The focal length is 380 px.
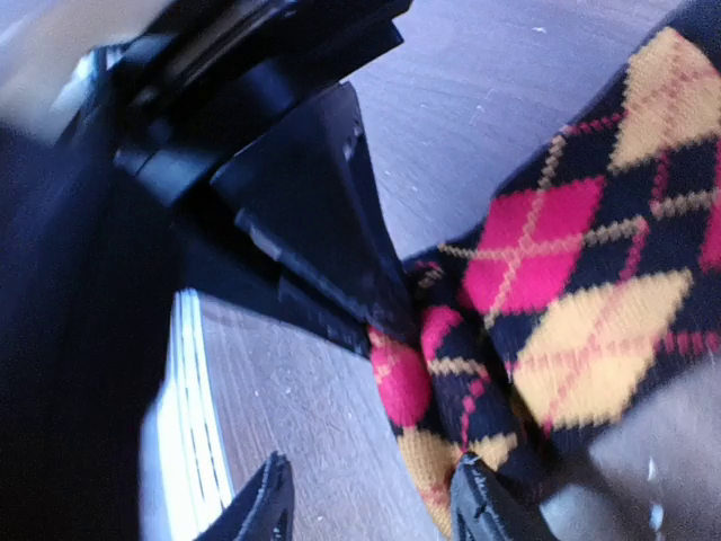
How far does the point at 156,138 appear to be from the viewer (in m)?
0.058

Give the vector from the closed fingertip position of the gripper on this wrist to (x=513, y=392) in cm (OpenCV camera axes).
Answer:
(3.8, -2.1, 0.2)

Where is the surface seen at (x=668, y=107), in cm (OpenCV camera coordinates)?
(8.6, -4.6, 7.8)

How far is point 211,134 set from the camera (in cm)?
5.6

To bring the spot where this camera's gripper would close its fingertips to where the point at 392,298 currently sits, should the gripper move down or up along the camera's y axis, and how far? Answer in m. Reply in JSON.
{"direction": "up", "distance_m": 0.047}

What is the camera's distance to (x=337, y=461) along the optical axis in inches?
5.57

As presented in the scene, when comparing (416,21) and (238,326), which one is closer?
(416,21)

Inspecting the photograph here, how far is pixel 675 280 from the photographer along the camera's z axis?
0.229 feet

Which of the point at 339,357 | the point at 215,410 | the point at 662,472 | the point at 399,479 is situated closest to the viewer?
the point at 662,472

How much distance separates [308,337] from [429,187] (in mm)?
90

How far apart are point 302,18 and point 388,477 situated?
0.444 feet

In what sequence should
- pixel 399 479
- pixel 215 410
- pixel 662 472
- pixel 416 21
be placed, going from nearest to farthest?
pixel 662 472, pixel 399 479, pixel 416 21, pixel 215 410

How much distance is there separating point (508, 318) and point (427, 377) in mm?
28

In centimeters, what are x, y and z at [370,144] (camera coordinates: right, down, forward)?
(0.2, -6.3, 18.8)

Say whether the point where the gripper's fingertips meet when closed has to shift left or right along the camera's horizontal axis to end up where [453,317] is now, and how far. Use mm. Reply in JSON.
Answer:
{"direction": "right", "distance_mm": 24}

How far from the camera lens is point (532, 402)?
89mm

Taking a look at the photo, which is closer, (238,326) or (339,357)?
(339,357)

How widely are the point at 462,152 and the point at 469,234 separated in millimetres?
36

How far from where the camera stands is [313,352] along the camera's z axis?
0.568 ft

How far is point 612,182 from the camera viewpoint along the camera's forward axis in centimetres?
8.9

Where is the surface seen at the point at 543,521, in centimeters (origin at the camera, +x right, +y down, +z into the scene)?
(4.7, 6.7, 7.8)

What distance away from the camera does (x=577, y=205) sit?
96 mm

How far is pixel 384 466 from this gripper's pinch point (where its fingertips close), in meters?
0.036

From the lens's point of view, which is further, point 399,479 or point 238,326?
point 238,326

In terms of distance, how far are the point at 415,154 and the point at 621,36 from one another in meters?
0.099

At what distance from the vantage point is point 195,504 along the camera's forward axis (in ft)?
0.743
